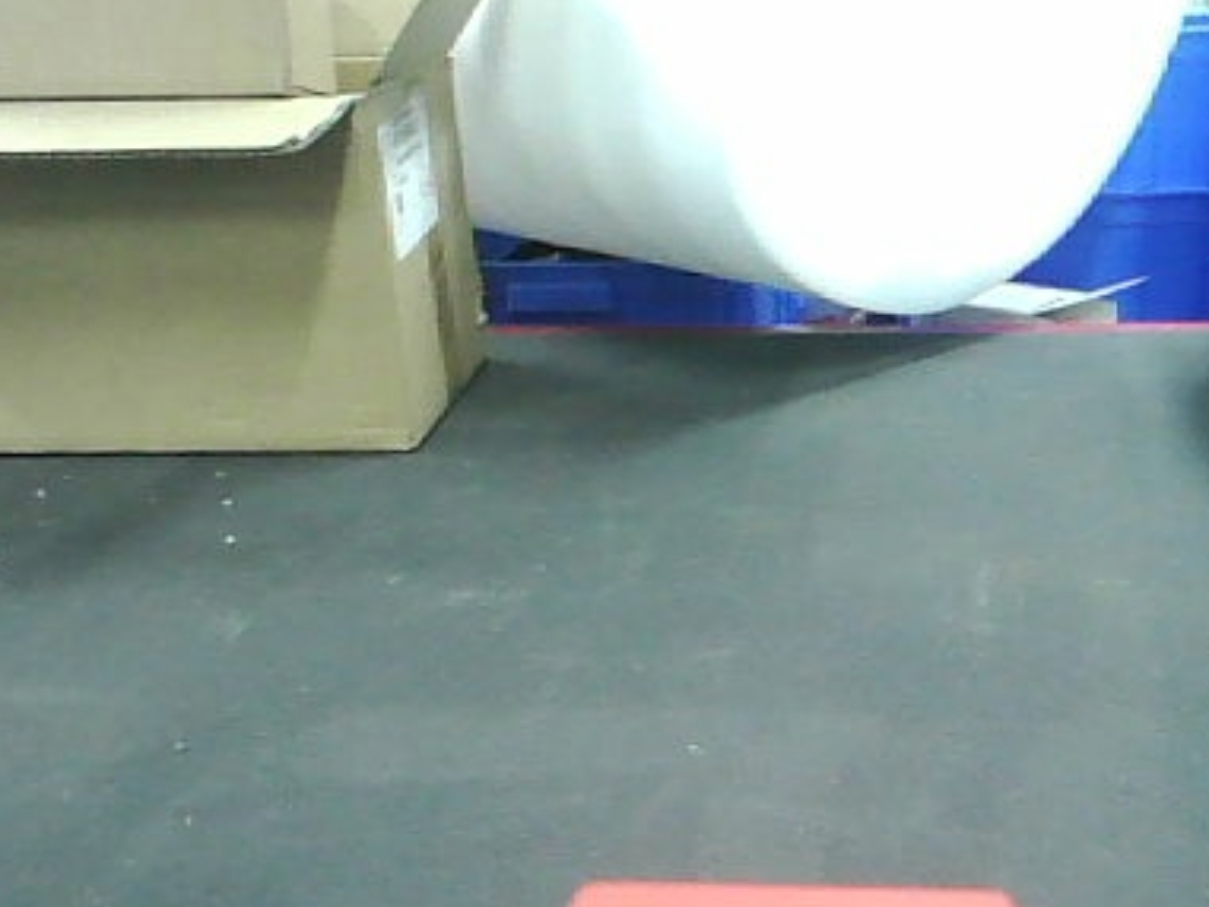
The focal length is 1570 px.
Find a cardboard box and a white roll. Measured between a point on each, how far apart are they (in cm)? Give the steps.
Cardboard box: pixel (71, 7), depth ≈ 107.6 cm
White roll: pixel (861, 112), depth ≈ 113.2 cm
Gap in the image plane ≈ 54.1 cm
Depth gap = 113.2 − 107.6 = 5.6 cm
Total distance = √(gap in the image plane² + depth gap²) = √(54.1² + 5.6²) = 54.4 cm
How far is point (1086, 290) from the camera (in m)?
1.581
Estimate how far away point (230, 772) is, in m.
0.713
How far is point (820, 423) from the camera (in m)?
1.133
